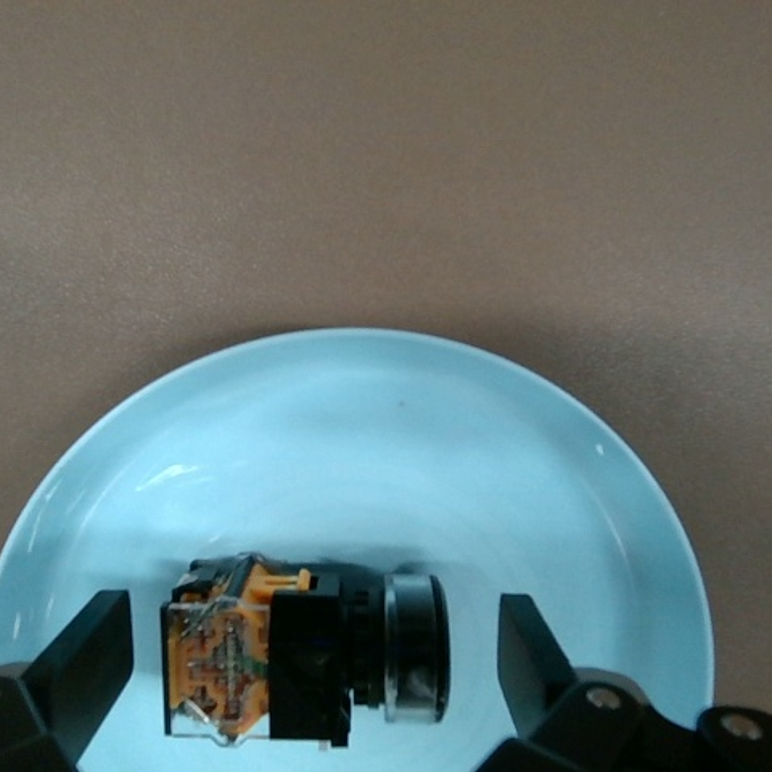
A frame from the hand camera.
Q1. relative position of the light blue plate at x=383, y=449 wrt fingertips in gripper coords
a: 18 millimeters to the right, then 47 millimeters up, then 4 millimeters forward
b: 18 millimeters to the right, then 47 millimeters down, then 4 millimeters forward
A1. a: 18 millimeters to the right, then 47 millimeters up, then 4 millimeters forward

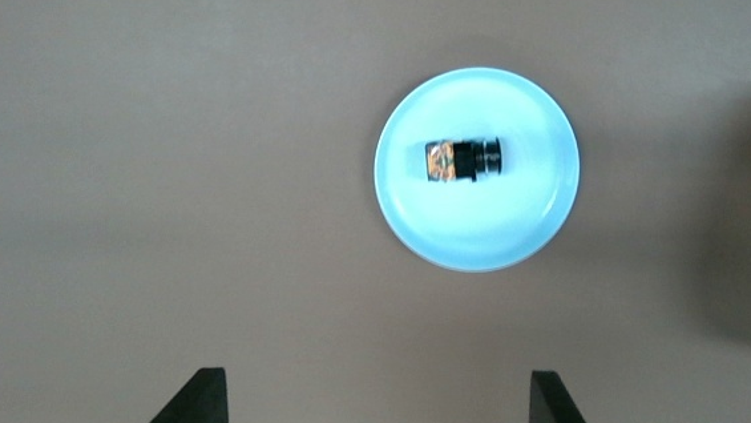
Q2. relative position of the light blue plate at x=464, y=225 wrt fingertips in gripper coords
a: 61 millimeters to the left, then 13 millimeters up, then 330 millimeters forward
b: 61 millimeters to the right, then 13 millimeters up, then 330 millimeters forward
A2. b: 61 millimeters to the right, then 13 millimeters up, then 330 millimeters forward

